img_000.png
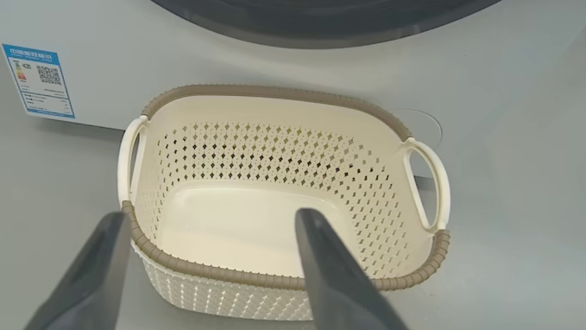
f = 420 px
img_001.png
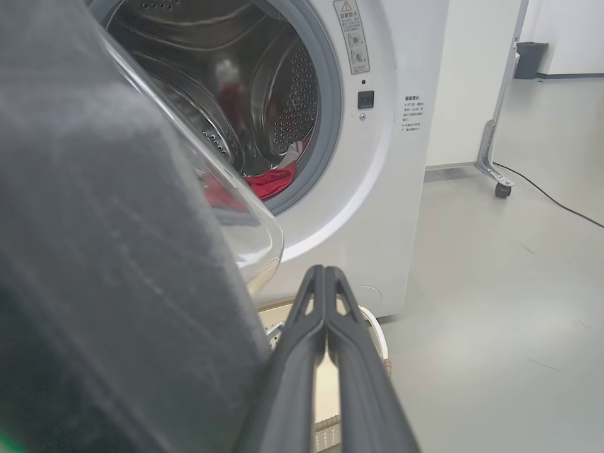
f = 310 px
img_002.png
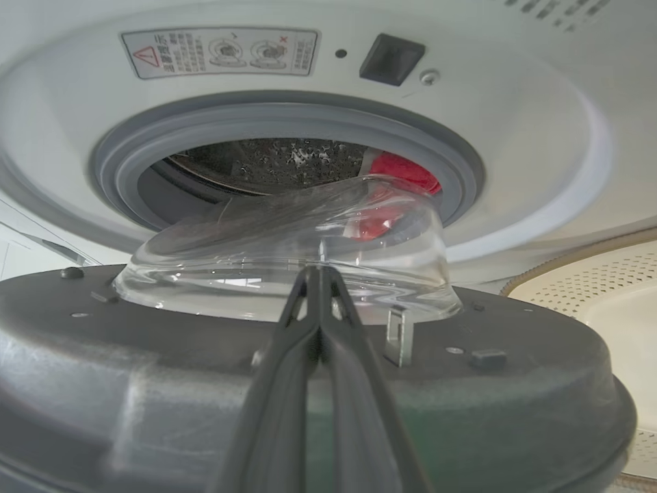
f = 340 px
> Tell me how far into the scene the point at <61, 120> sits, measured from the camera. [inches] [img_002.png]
6.5 inches from the camera.
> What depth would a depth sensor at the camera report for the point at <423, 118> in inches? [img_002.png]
About 6.6 inches from the camera.
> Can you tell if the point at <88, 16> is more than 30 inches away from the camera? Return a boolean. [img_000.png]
False
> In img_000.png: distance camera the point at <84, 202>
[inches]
About 16.9 inches from the camera.
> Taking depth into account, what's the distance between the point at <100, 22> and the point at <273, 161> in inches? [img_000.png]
Somewhere around 9.1 inches.
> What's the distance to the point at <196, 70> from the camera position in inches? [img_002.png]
About 5.5 inches.
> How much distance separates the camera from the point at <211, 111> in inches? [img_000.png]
16.8 inches.
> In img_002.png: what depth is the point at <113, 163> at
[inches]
That's 7.8 inches.
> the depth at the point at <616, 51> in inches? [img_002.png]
The depth is 4.3 inches.
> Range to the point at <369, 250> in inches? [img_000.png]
Approximately 17.1 inches.
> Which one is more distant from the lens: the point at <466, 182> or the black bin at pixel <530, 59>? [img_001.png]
The black bin at pixel <530, 59> is deeper.
